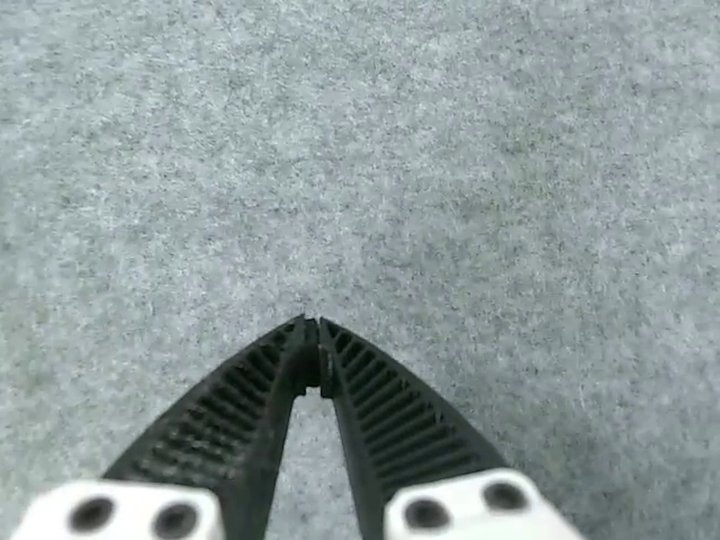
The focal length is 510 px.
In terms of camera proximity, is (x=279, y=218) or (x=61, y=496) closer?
(x=61, y=496)

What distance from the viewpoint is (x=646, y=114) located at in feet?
0.648

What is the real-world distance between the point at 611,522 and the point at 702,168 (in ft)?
0.431

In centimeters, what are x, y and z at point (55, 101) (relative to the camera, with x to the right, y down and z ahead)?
(-11.3, -6.1, 19.6)

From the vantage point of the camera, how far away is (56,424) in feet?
0.568

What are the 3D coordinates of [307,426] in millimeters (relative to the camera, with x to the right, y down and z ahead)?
(-15, 55, 173)

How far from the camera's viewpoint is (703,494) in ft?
0.538

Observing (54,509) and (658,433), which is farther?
(658,433)

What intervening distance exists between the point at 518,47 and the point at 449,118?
0.137 ft

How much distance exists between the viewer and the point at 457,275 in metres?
0.183

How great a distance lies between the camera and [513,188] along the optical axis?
0.624 feet

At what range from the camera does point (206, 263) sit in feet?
0.605

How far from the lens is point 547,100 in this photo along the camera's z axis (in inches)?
7.81

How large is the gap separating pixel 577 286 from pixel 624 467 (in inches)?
2.41

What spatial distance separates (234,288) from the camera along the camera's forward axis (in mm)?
183

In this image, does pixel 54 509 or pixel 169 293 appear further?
pixel 169 293

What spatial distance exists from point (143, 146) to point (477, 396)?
0.151 metres

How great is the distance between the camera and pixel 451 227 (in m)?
0.187

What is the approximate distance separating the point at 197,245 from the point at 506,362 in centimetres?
11.7

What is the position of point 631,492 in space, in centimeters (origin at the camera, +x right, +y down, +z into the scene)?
(9.0, 7.4, 16.6)

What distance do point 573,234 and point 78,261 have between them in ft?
0.590
